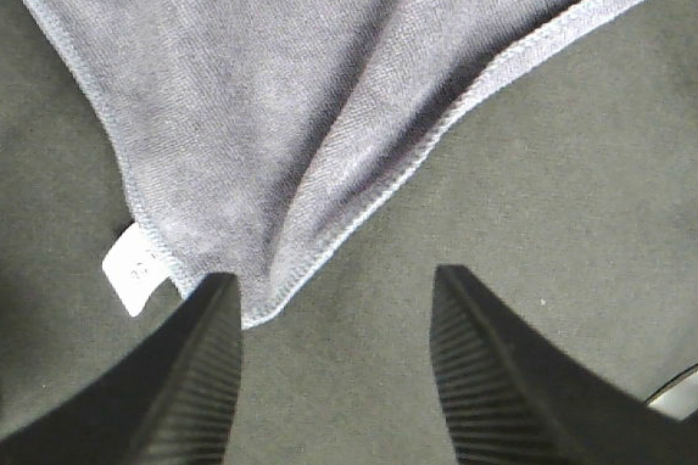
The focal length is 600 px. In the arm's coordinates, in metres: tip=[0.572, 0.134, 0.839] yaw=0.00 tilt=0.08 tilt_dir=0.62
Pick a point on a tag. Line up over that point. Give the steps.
Tag: pixel (133, 270)
Spot straight below the gripper: (308, 151)
Error right in the image: about -0.064 m
Error up in the image: about -0.042 m
Image right, in the arm's axes = (cos(yaw), sin(yaw)) = (cos(0.00), sin(0.00)) = (1.000, 0.000)
Image up, in the arm's axes = (-sin(yaw), cos(yaw)) = (0.000, 1.000)
Move = error right * image right + error up * image up = -0.064 * (1.000, 0.000) + (-0.042) * (0.000, 1.000) = (-0.064, -0.042) m
Target = tip + move = (0.572, 0.134) + (-0.064, -0.042) = (0.508, 0.092) m
Length of the move = sqrt((-0.064)^2 + (-0.042)^2) = 0.077 m
Lined up already (within 0.02 m)? 0.077 >= 0.02, so no
